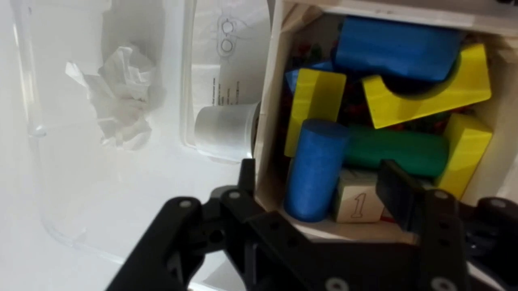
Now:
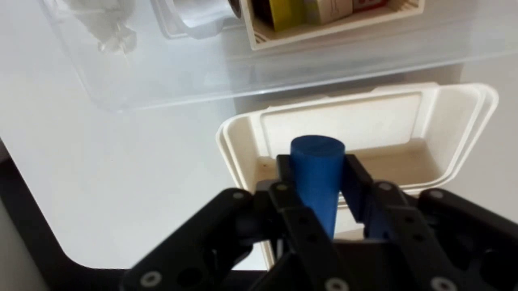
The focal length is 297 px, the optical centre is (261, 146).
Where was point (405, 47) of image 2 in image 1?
hidden
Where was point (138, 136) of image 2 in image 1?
[115, 221]
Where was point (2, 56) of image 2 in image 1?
[19, 96]
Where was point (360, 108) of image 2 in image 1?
out of view
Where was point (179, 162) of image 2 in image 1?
hidden
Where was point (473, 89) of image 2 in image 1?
out of view
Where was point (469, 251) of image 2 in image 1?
on the gripper
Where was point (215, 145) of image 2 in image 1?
hidden
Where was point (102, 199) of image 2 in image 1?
[54, 262]
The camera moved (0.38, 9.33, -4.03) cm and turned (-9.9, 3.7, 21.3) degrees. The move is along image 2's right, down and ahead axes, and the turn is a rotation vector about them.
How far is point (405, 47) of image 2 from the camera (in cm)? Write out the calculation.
Same point in image 1: hidden, so can't triangulate
Depth ~ 29.5 cm
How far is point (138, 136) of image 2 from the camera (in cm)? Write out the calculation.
Same point in image 1: (115, 221)
Lens distortion: small
Without the rotation = (115, 221) rotated by (9.9, -3.7, -21.3) degrees = (126, 221)
Shift in y = 221 - 136 = 85 px
Pixels from centre = 221 - 146 = 75 px
Depth = (focal length * move down - pixels from centre * move ahead) / shift = (297 * 9.33 - 75 * (-4.03)) / 85 = (2771.01 - (-302.25)) / 85 = 3073.26 / 85 = 36.2 cm
